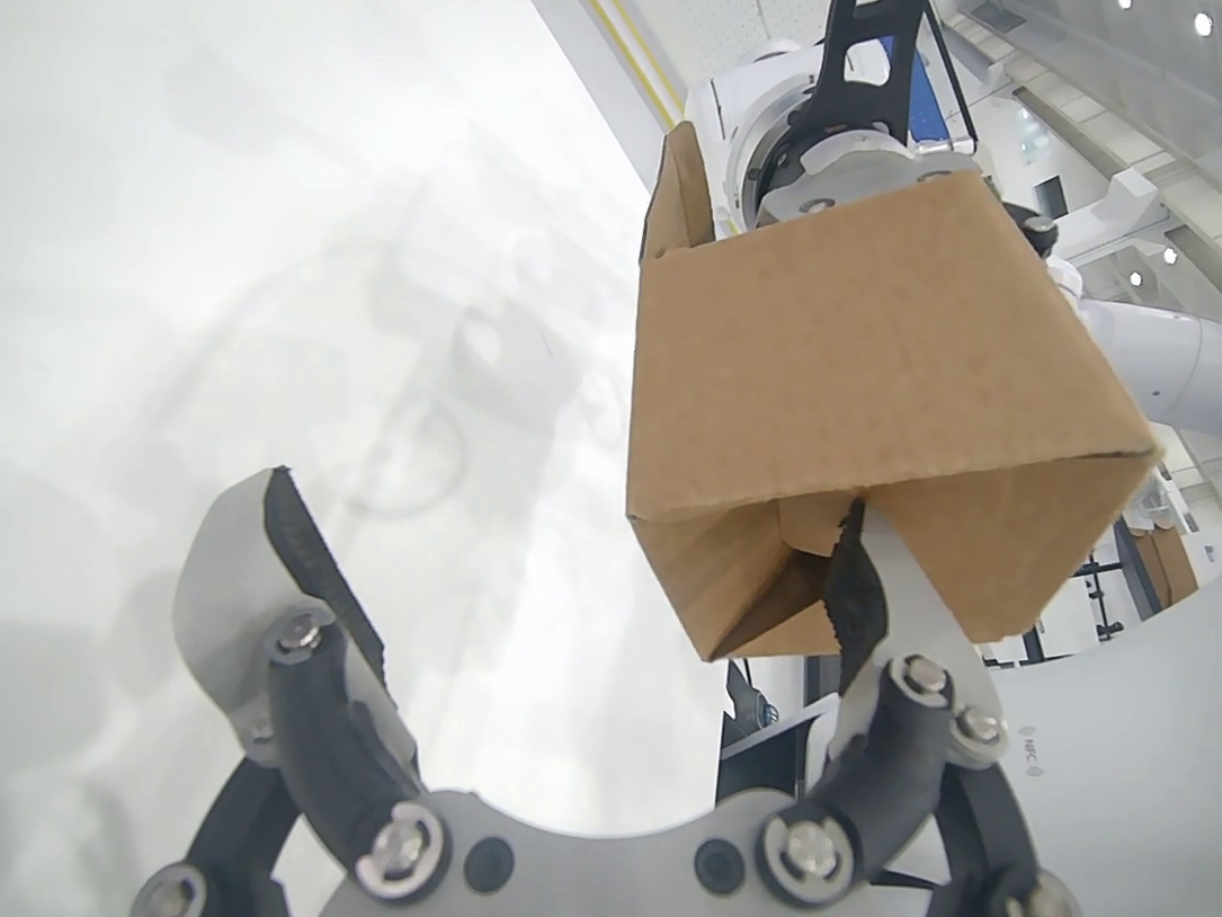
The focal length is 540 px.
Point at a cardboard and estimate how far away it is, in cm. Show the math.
Position in the image: (895, 350)
Endpoints: (634, 387), (1142, 418)
Span in the image = √((1142 − 634)² + (418 − 387)²) = 509 px
True span ≈ 7.8 cm
Distance = focal length × true span / span in the image = 540 × 7.8 / 509 = 8.3 cm
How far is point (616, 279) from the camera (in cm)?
49.9
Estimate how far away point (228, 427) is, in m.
0.20
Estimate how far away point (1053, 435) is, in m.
0.07
